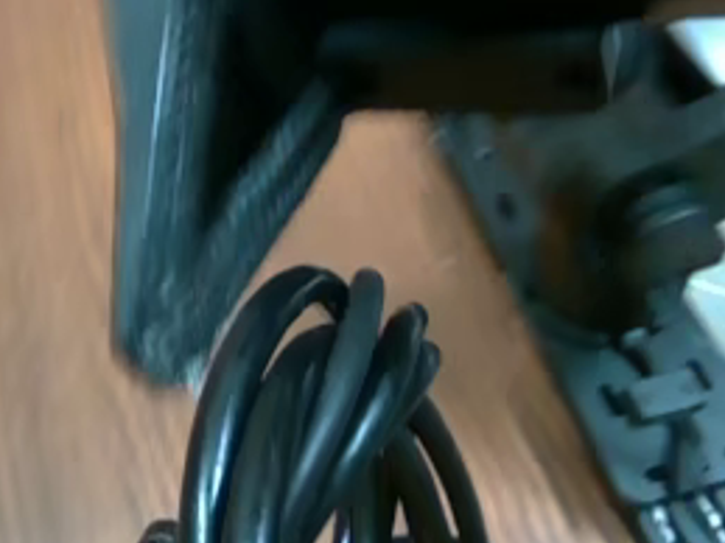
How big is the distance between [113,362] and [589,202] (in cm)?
25.2

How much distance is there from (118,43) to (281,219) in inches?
1.71

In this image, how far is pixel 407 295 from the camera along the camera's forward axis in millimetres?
471

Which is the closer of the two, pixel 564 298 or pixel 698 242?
pixel 698 242

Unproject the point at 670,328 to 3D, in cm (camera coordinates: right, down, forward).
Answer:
(13.3, 2.5, 42.1)

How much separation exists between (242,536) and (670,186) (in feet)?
0.881

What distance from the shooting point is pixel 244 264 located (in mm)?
144

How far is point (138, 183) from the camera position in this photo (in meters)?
0.121

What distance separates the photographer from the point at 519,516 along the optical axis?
1.334 ft

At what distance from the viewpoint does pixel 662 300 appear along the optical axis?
1.360 feet

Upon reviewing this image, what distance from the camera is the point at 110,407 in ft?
1.430

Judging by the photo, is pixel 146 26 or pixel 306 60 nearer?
pixel 146 26

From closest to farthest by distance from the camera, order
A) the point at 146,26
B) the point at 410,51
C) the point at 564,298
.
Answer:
the point at 146,26
the point at 410,51
the point at 564,298

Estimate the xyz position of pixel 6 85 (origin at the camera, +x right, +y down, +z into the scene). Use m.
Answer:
(-0.230, -0.120, 0.562)

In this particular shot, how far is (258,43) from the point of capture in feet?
0.492

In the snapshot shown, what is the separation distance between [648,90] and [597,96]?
173 mm

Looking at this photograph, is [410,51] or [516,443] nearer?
[410,51]

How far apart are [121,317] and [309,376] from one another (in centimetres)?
3.5

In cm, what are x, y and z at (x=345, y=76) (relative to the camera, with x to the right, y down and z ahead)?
(-0.4, -3.7, 17.2)

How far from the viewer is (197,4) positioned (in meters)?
0.128

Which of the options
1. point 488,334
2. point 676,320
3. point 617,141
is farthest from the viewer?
point 488,334

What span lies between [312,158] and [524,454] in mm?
288

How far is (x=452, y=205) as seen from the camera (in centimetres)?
50.2
